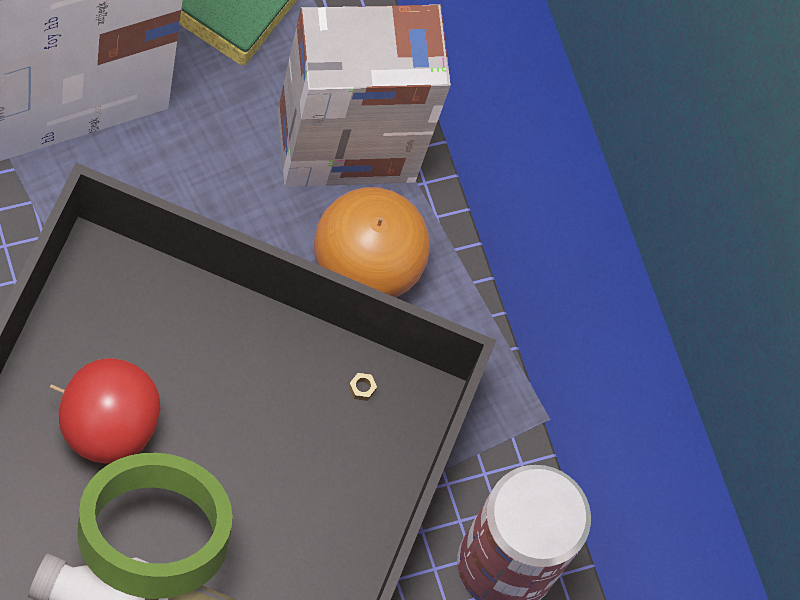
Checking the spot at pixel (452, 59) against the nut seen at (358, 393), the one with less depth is the nut seen at (358, 393).
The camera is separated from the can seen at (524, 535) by 1.56 m.
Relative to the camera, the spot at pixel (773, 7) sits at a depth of 2.02 m.
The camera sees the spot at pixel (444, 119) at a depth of 2.48 m.
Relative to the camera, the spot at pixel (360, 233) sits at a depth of 1.67 m.
